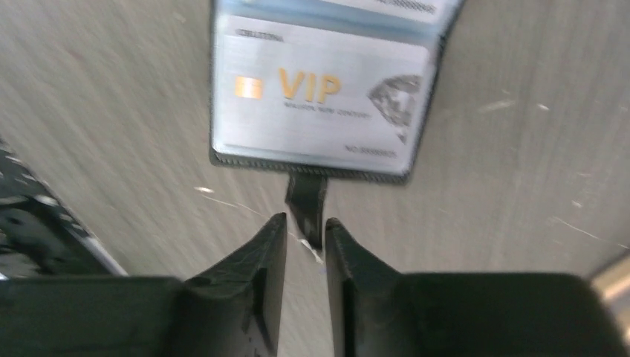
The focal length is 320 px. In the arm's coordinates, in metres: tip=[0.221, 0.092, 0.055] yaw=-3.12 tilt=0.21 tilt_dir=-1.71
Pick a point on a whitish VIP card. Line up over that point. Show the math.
Whitish VIP card: pixel (322, 91)
Going straight down, the gripper lands at: (303, 173)
Error right in the image ≈ 0.009 m
Error up in the image ≈ 0.049 m
Image right, in the arm's axes = (cos(yaw), sin(yaw)) = (cos(-3.12), sin(-3.12)) = (-1.000, -0.022)
Image up, in the arm's axes = (-sin(yaw), cos(yaw)) = (0.022, -1.000)
Move = error right × image right + error up × image up = 0.009 × (-1.000, -0.022) + 0.049 × (0.022, -1.000) = (-0.008, -0.049) m
Target = tip + move = (0.221, 0.092) + (-0.008, -0.049) = (0.213, 0.043) m
Length of the move = √((-0.008)² + (-0.049)²) = 0.050 m
Lined up before the move (within 0.02 m)? 0.050 ≥ 0.02, so no
